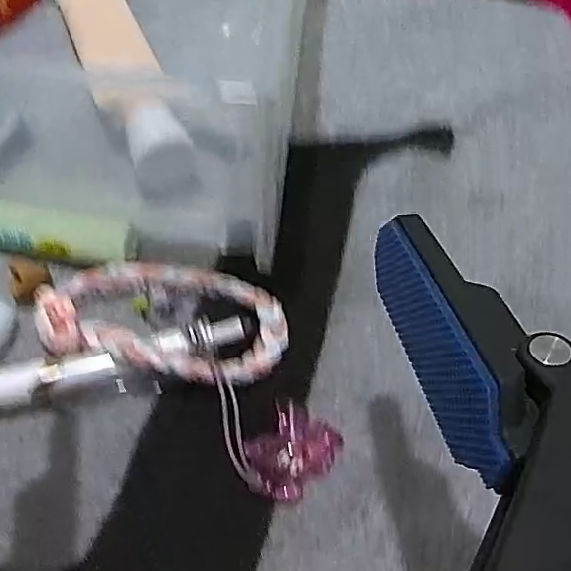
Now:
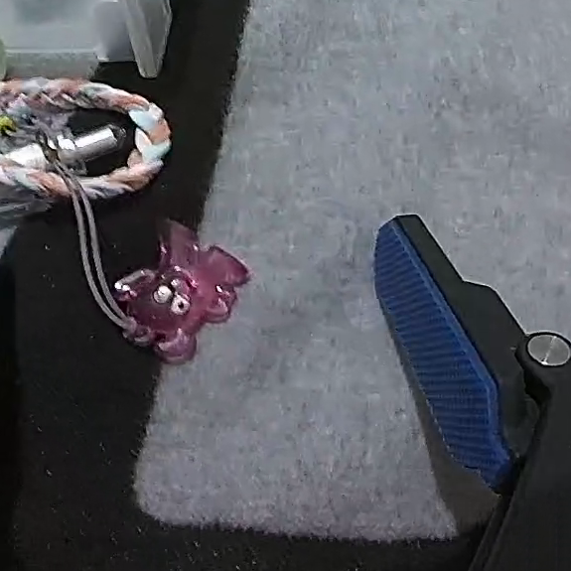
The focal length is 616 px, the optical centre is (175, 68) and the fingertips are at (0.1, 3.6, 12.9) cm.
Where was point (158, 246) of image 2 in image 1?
[277, 418]
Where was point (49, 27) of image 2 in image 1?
[171, 211]
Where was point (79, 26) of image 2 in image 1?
[202, 217]
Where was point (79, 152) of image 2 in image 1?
[216, 341]
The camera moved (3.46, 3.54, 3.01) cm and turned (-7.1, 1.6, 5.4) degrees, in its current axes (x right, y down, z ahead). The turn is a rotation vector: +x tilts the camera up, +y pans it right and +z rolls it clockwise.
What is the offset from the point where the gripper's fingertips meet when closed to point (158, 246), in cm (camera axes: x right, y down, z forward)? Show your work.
In image 1: (277, 418)
Lens distortion: too large to triangulate
Estimated depth: about 12.7 cm
Right of the camera = (x - centre x) * depth / focal length = (158 - 175) * 12.7 / 616 = -0.4 cm
Down from the camera = (y - centre y) * depth / focal length = (246 - 68) * 12.7 / 616 = 3.7 cm
Offset = (right, down, depth) - fingertips = (-0.4, 3.7, 12.7) - (0.1, 3.6, 12.9) = (-0.5, 0.1, -0.2) cm
Between the fingers? yes
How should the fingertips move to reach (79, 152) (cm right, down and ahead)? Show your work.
In image 1: (216, 341)
Lens distortion: large, but it has little effect on this depth
With the camera's turn undone = (216, 341) rotated by (7.1, -1.6, -5.4) degrees = (218, 250)
Parallax in x = 218 - 79 = 139 px
Pixels from centre = 218 - 175 = 43 px
Depth = (focal length * move right - pixels from centre * move ahead) / parallax = (616 * 3.46 - 43 * 3.01) / 139 = (2131.36 - 129.43) / 139 = 2001.93 / 139 = 14.4 cm
Right of the camera = (x - centre x) * depth / focal length = (79 - 175) * 14.4 / 616 = -2.2 cm
Down from the camera = (y - centre y) * depth / focal length = (152 - 68) * 14.4 / 616 = 2.0 cm
Offset = (right, down, depth) - fingertips = (-2.2, 2.0, 14.4) - (0.1, 3.6, 12.9) = (-2.3, -1.6, 1.5) cm
Between the fingers? no
